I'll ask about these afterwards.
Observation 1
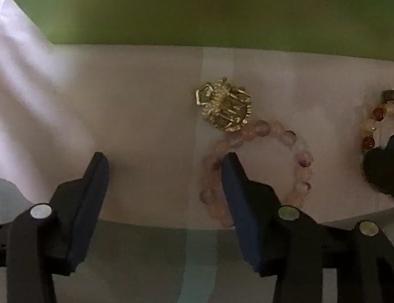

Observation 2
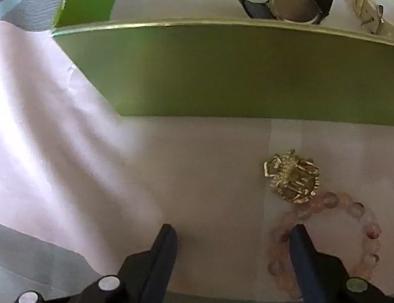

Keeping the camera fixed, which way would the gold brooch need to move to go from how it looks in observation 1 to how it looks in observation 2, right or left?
Right

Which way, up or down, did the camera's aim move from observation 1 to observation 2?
Up

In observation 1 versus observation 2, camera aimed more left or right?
Right

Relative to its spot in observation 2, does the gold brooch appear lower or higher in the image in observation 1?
Higher

